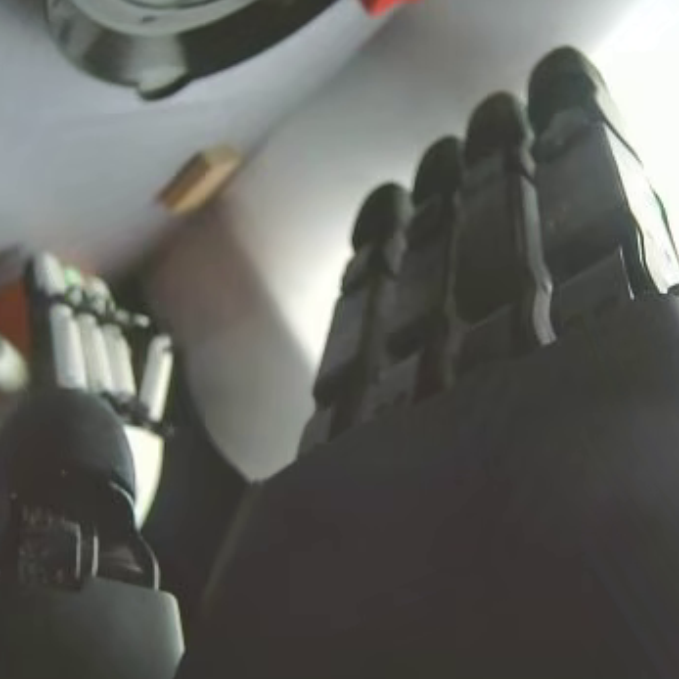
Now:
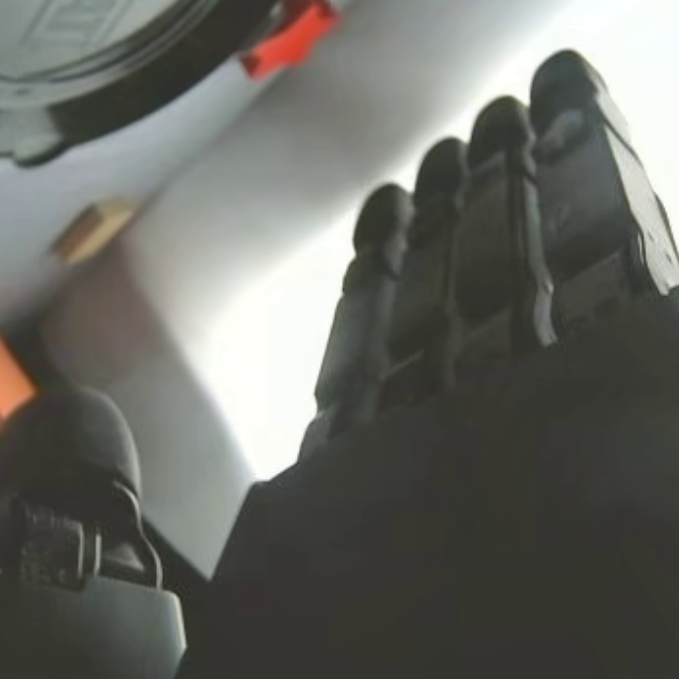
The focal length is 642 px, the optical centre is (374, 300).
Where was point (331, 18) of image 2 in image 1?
out of view
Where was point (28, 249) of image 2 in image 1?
[137, 196]
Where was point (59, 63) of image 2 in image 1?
out of view
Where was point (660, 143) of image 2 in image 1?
out of view
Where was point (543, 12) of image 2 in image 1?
out of view
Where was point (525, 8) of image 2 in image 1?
out of view
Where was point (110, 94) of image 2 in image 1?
[232, 24]
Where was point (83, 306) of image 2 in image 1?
[184, 259]
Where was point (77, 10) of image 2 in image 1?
out of view
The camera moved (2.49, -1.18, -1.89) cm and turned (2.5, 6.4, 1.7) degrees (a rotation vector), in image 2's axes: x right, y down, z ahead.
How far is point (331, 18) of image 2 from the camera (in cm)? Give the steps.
Same point in image 1: out of view, so can't triangulate
Depth by eye: about 37.5 cm
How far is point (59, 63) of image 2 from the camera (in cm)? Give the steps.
Same point in image 1: out of view, so can't triangulate
Depth by eye: about 27.1 cm
